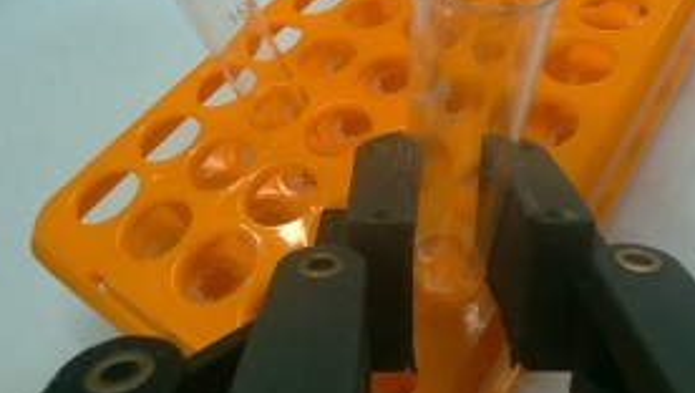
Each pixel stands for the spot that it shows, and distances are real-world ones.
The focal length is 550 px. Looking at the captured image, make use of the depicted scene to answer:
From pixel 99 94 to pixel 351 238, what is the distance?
0.23 m

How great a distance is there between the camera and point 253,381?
0.186ft

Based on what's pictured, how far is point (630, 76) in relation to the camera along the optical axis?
12.3 centimetres

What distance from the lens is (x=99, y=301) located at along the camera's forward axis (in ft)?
0.44

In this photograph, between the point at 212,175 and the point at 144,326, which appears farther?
the point at 212,175

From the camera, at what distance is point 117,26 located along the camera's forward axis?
12.18 inches

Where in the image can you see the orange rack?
(658,23)

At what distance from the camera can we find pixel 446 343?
8.8cm

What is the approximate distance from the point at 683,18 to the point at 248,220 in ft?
0.40

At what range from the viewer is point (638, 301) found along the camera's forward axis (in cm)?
6.3

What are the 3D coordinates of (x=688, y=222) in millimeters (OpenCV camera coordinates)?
(100, 8, 151)

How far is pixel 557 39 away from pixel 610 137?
0.04 metres

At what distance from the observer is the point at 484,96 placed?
0.07 m

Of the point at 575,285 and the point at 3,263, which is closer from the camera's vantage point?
the point at 575,285

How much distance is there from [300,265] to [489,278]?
0.107 feet

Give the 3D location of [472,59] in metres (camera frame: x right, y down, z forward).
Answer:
(0.015, -0.016, 0.062)

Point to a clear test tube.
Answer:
(474,96)

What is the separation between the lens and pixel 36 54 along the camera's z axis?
0.31 m
